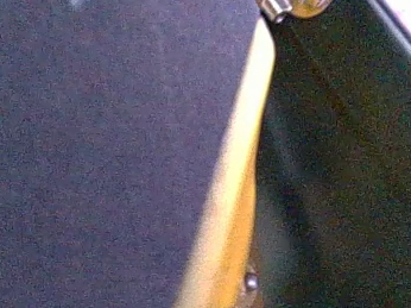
what depth is the surface at (x=18, y=240) at
[A] 0.3 inches [B] 0.1 inches [C] 0.6 inches [D] 1.1 inches
Answer: [D]
Estimate, in the real 3D scene, the distance from the surface at (x=56, y=256) to the surface at (x=211, y=283).
[A] 0.6 inches [B] 2.4 inches [C] 1.2 inches
Answer: [A]
the depth at the surface at (x=56, y=135)?
[A] 2.0 inches [B] 1.2 inches
Answer: [B]
Between the surface at (x=251, y=307) and the surface at (x=56, y=256), which is nearer the lens?
[A] the surface at (x=56, y=256) [B] the surface at (x=251, y=307)
Answer: [A]
camera to the surface at (x=48, y=91) distance pls
[A] 4.3 inches [B] 1.2 inches [C] 2.3 inches
Answer: [B]
